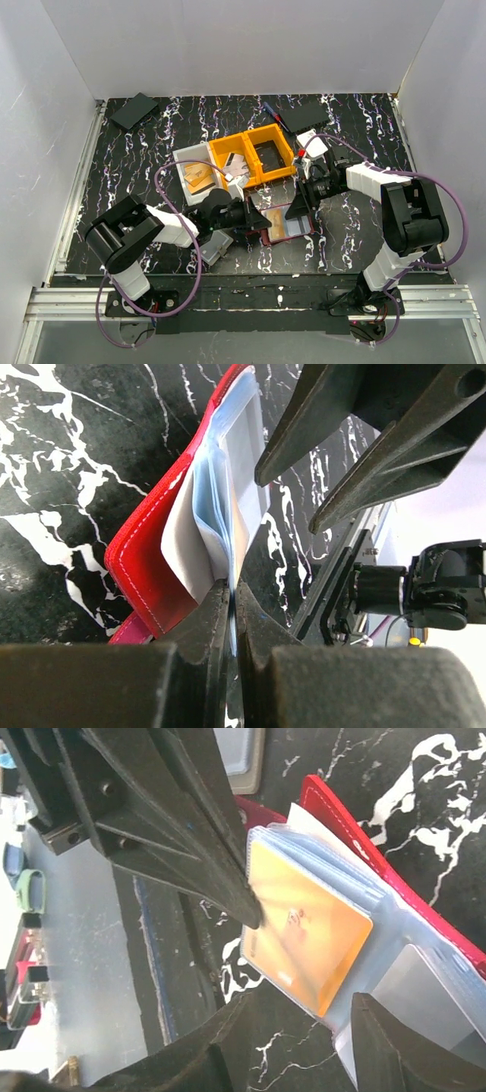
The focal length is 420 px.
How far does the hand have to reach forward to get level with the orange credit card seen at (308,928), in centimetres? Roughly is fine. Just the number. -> 3
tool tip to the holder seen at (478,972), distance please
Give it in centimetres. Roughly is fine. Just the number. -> 6
